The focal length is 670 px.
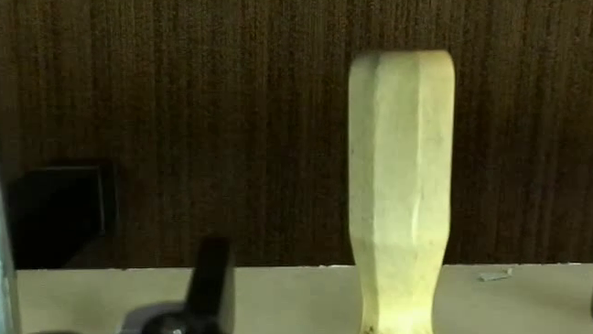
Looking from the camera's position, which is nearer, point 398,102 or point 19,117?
point 398,102

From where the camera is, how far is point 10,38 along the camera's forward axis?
3.423ft

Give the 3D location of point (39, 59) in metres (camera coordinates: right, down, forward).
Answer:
(-0.401, -0.167, 1.049)

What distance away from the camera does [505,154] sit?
3.528 feet

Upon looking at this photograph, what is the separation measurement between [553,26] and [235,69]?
0.489 m

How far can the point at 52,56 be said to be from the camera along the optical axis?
1.047m

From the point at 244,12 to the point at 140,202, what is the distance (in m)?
0.348

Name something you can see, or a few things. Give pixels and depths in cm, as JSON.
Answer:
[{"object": "wooden handle", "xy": [403, 159], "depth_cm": 21.1}, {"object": "foosball table", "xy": [282, 304], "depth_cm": 43.1}]

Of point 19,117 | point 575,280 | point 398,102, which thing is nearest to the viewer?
point 398,102

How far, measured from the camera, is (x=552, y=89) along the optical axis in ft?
3.460

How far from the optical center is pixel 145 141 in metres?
1.069

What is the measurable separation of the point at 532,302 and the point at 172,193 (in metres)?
0.744

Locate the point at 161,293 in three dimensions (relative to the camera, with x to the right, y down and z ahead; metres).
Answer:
(-0.092, 0.087, 0.455)

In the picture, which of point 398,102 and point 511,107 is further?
point 511,107

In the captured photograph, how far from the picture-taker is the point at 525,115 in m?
1.062

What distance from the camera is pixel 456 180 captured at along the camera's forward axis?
108.3 centimetres

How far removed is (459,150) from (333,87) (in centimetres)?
22.5

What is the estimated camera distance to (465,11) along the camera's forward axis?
40.50 inches
